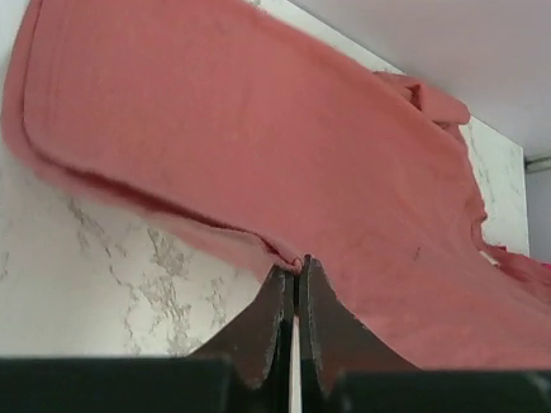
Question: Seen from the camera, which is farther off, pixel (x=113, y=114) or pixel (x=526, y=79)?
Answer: pixel (x=526, y=79)

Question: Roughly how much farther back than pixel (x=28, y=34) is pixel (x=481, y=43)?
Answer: 24.0cm

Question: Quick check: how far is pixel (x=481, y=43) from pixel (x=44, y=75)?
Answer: 48.9cm

